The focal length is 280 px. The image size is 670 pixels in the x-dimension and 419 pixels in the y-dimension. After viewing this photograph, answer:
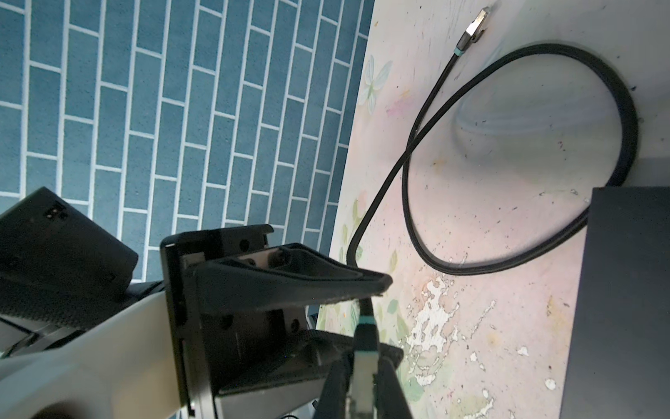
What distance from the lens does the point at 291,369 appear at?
0.134 metres

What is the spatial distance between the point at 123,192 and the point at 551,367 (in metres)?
0.626

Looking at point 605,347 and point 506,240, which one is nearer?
point 605,347

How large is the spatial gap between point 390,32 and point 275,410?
497mm

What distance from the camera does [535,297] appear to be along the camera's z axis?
189 millimetres

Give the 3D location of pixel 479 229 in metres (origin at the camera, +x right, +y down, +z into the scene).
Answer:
(0.131, 0.017, 0.243)

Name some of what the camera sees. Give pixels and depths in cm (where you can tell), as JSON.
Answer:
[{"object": "cable", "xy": [626, 116]}, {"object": "plug", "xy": [359, 412], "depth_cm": 8.6}]

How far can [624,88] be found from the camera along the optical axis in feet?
0.505

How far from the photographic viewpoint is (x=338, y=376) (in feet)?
0.275

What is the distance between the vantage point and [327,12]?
0.571 meters

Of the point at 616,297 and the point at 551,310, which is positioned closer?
the point at 616,297

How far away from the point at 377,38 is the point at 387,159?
0.233m

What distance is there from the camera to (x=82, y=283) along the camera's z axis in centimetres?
14.9

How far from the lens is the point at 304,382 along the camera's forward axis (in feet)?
0.396

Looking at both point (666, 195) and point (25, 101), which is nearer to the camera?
point (666, 195)

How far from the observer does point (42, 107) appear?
467mm

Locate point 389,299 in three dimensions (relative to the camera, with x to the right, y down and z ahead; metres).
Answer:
(0.073, 0.111, 0.365)

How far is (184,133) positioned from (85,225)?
0.418 meters
